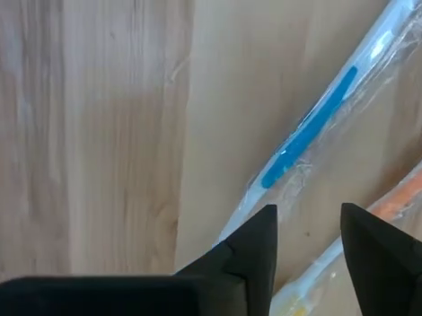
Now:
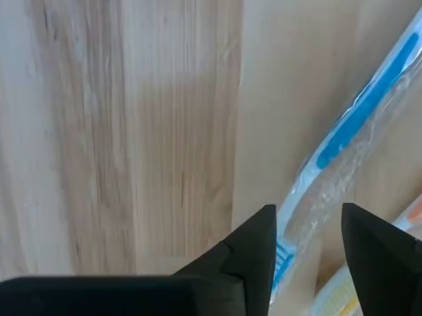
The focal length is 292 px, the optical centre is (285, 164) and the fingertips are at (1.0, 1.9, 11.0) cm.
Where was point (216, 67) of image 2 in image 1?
[164, 85]
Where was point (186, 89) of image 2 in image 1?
[131, 104]
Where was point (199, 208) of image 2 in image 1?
[143, 224]
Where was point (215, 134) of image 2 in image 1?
[161, 150]
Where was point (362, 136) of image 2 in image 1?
[305, 159]
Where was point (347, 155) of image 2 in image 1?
[291, 176]
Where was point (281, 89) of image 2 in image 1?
[228, 111]
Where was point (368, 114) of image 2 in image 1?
[312, 138]
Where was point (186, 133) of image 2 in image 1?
[130, 147]
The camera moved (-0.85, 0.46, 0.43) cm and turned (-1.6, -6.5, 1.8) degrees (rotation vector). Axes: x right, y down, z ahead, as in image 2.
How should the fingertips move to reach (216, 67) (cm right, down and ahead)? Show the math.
Same point in image 1: (164, 85)
Lens distortion: small
With the camera's turn undone = (164, 85) rotated by (1.6, 6.5, -1.8) degrees = (198, 83)
Shift in x = 198 - 216 = -18 px
Pixels from centre = 198 - 285 = -87 px
Depth = (focal length * move right - pixels from centre * move ahead) / shift = (292 * (-0.85) - (-87) * 0.43) / (-18) = (-248.2 - (-37.41)) / (-18) = -210.79 / (-18) = 11.7 cm
Right of the camera = (x - centre x) * depth / focal length = (216 - 285) * 11.7 / 292 = -2.8 cm
Down from the camera = (y - centre y) * depth / focal length = (67 - 164) * 11.7 / 292 = -3.9 cm
From the fingertips = (right, down, depth) - fingertips = (-2.8, -3.9, 11.7) - (1.0, 1.9, 11.0) = (-3.8, -5.8, 0.7) cm
Between the fingers? no
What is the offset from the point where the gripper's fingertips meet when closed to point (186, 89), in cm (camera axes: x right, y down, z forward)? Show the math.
Same point in image 1: (131, 104)
Lens distortion: small
With the camera's turn undone = (131, 104) rotated by (1.6, 6.5, -1.8) degrees = (169, 103)
Shift in x = 169 - 186 = -17 px
Pixels from centre = 169 - 285 = -116 px
Depth = (focal length * move right - pixels from centre * move ahead) / shift = (292 * (-0.85) - (-116) * 0.43) / (-17) = (-248.2 - (-49.88)) / (-17) = -198.32 / (-17) = 11.7 cm
Right of the camera = (x - centre x) * depth / focal length = (186 - 285) * 11.7 / 292 = -4.0 cm
Down from the camera = (y - centre y) * depth / focal length = (89 - 164) * 11.7 / 292 = -3.0 cm
From the fingertips = (right, down, depth) - fingertips = (-4.0, -3.0, 11.7) - (1.0, 1.9, 11.0) = (-5.0, -4.9, 0.7) cm
Between the fingers? no
